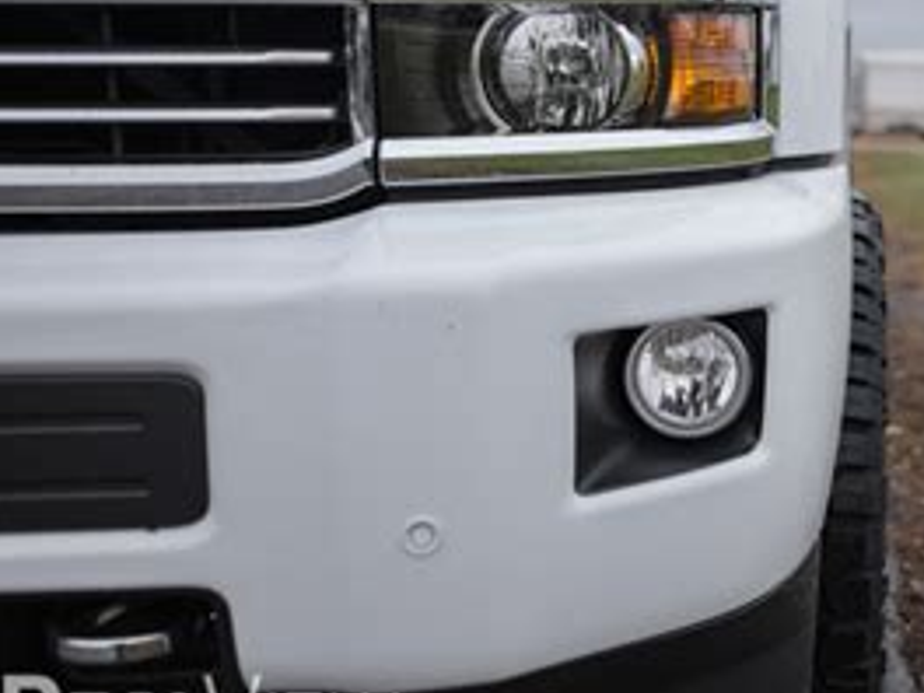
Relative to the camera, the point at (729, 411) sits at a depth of 130.2 centimeters.
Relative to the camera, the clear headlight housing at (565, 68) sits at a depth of 128.7 centimeters.
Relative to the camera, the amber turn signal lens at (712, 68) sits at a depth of 132.6 centimeters.
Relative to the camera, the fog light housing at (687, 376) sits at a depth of 129.0 centimeters.
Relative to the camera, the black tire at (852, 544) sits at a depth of 156.4 centimeters.
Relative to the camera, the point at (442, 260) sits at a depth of 119.4 centimeters.
